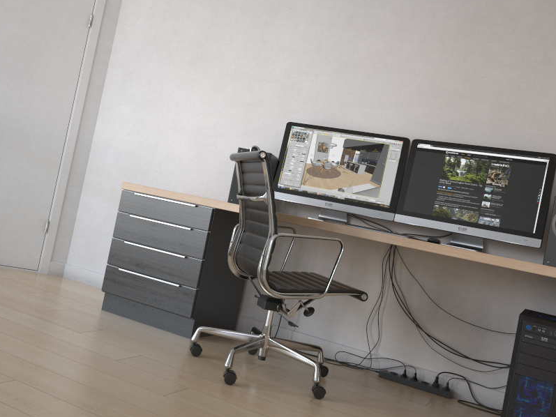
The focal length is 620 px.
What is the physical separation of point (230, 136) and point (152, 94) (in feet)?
2.34

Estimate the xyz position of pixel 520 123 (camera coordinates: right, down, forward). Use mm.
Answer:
(1250, -442, 3243)

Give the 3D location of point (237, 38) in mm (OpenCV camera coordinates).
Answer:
(-264, -1107, 3986)

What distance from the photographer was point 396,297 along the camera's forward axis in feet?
11.1

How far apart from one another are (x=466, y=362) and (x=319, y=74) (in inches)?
71.1

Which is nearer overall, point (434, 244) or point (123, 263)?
point (434, 244)

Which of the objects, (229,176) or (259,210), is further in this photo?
(229,176)

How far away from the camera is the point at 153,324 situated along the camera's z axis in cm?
339

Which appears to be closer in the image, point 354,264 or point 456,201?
point 456,201

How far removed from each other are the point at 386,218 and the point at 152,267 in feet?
4.24

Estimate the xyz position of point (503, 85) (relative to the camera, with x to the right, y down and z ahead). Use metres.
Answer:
(1.18, -0.65, 3.30)

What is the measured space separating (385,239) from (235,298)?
3.79ft

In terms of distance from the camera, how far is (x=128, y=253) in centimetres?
345

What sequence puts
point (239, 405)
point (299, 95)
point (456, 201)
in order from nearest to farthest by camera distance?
point (239, 405) → point (456, 201) → point (299, 95)

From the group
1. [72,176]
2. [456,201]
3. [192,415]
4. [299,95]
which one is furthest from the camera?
[72,176]

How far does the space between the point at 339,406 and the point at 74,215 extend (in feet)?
8.45

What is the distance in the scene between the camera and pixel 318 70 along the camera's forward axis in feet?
12.2

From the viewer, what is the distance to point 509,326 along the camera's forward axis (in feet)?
10.4

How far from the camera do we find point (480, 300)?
325 cm

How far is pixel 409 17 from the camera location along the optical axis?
3531 millimetres

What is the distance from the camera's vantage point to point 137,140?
13.9 ft

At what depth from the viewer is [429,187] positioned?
3.27m

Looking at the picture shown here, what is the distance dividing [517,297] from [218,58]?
2.31 metres
